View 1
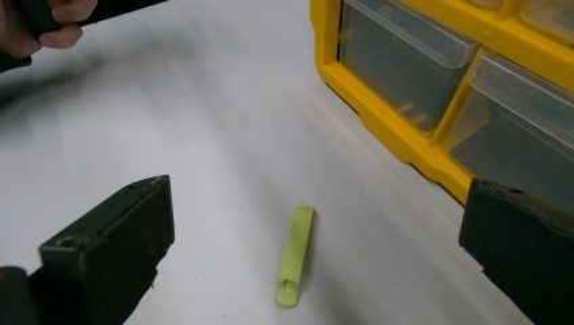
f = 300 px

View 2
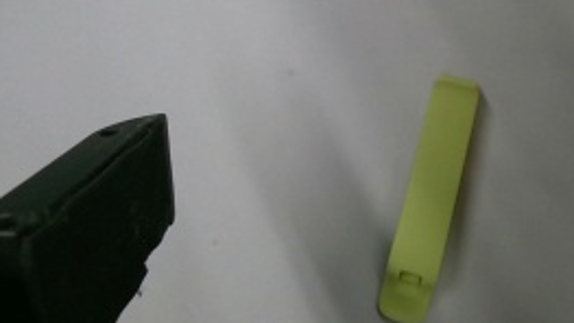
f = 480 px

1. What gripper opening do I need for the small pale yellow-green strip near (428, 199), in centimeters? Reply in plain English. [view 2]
I'd say 1.3 cm.
